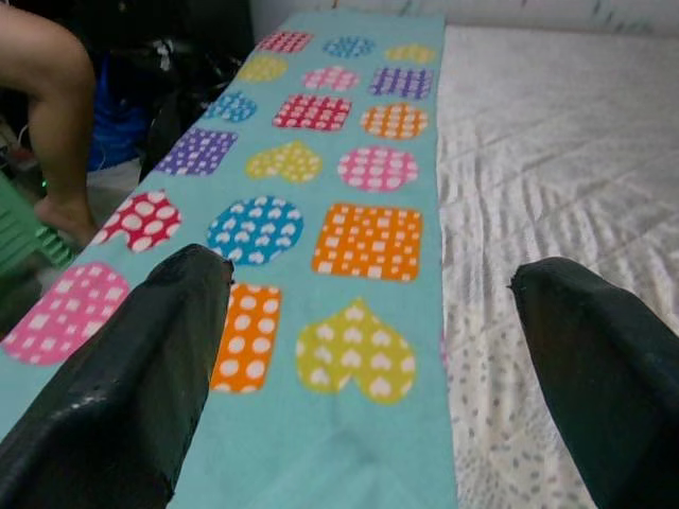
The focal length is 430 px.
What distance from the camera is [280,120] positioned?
800 mm

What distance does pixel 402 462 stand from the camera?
372mm

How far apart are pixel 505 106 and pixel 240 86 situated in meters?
0.539

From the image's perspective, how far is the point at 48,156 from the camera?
884 mm

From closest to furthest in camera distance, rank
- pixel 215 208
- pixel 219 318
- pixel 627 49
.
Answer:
pixel 219 318 → pixel 215 208 → pixel 627 49

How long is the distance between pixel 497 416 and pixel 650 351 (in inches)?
15.15

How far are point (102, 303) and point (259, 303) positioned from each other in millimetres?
182

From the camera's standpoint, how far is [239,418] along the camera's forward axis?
1.311 ft

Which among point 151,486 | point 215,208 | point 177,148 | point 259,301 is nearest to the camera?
point 151,486

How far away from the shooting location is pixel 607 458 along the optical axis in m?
0.071

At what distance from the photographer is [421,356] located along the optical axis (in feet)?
1.462

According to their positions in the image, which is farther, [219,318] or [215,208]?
[215,208]

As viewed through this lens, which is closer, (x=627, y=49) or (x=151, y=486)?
(x=151, y=486)

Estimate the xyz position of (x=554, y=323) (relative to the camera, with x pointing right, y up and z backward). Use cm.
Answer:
(4.2, -1.4, -8.5)

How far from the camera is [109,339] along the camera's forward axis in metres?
0.062

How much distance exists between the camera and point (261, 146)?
0.736 m

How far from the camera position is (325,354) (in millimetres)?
448

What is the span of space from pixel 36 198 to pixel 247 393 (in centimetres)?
94.7

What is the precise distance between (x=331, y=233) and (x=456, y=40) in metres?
0.781

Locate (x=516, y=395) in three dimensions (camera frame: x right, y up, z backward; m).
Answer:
(0.171, -0.139, -0.420)

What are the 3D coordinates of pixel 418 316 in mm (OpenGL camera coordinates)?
(87, -72, -482)

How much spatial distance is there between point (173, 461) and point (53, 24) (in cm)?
97.3

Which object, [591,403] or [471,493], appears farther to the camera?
[471,493]
